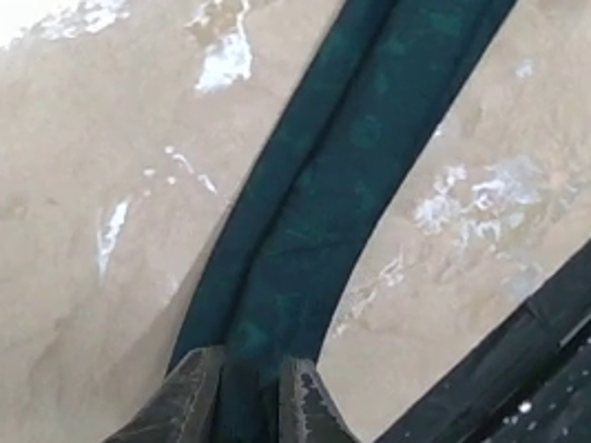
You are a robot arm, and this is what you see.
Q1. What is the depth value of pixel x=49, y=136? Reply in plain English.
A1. Along the camera's viewing axis, pixel x=49, y=136 is 275 mm out.

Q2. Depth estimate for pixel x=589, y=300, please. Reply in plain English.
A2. Looking through the camera, pixel x=589, y=300 is about 344 mm away.

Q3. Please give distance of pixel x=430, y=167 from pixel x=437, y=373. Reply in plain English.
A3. The distance of pixel x=430, y=167 from pixel x=437, y=373 is about 77 mm.

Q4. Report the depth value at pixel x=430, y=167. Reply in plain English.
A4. The depth of pixel x=430, y=167 is 319 mm.

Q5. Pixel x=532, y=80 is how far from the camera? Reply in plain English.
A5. Pixel x=532, y=80 is at a depth of 333 mm.

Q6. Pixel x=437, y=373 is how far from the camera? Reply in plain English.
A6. Relative to the camera, pixel x=437, y=373 sits at a depth of 322 mm.

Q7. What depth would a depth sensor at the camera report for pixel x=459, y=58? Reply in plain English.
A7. The range from the camera to pixel x=459, y=58 is 321 mm.

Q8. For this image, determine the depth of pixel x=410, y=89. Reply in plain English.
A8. The camera is separated from pixel x=410, y=89 by 313 mm.

